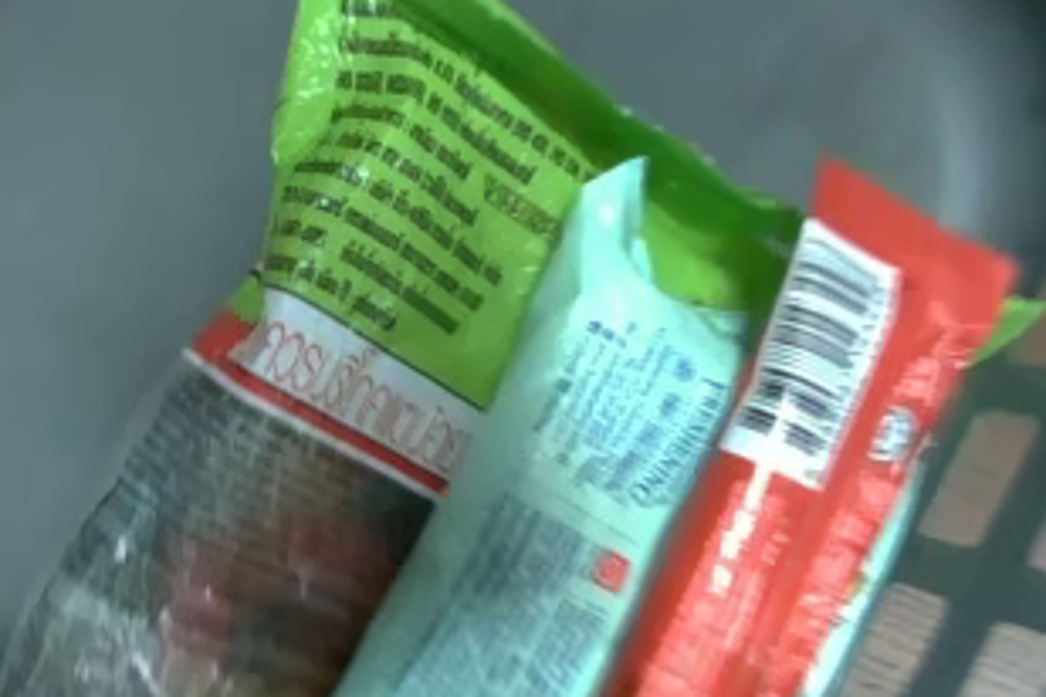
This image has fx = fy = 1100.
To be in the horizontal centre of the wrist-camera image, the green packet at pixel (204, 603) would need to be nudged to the right.
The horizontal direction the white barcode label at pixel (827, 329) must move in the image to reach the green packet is left.
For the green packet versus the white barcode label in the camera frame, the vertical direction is down.
